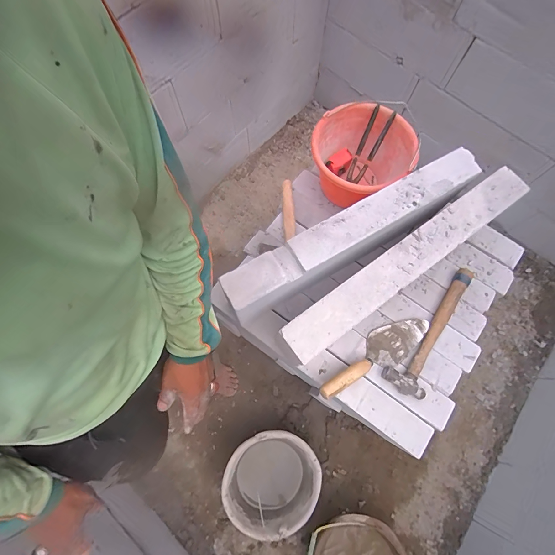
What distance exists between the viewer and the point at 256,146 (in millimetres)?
1489

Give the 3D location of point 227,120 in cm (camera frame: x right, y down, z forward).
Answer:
(-19.9, -62.3, 124.9)

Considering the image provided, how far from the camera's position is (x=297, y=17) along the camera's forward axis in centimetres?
116.4

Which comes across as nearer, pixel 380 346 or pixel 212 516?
pixel 380 346

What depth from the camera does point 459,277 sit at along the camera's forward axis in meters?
0.764

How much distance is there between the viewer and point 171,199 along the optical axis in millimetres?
364

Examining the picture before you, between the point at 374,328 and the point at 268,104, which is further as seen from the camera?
the point at 268,104

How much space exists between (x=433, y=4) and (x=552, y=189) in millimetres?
777

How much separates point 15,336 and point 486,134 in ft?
4.822

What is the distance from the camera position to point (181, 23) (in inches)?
33.97

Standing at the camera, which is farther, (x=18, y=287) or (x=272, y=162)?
(x=272, y=162)

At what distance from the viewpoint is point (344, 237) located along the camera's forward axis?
59.6 cm

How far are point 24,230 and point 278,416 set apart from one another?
1167 millimetres

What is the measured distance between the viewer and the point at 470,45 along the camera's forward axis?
1033 millimetres

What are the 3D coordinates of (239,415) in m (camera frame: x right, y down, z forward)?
(-0.143, 0.525, 1.194)

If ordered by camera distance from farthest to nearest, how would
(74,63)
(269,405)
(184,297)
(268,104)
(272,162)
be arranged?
(272,162) > (268,104) > (269,405) > (184,297) > (74,63)

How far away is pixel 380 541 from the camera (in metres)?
0.972

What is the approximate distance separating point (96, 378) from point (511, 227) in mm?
1599

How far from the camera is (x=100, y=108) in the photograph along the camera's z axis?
210mm

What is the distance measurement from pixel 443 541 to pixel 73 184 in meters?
1.444

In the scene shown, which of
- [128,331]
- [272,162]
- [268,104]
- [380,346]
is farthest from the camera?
[272,162]

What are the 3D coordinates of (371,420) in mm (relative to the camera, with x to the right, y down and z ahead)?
(206, 315, 690)

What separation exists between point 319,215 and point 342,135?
0.694ft
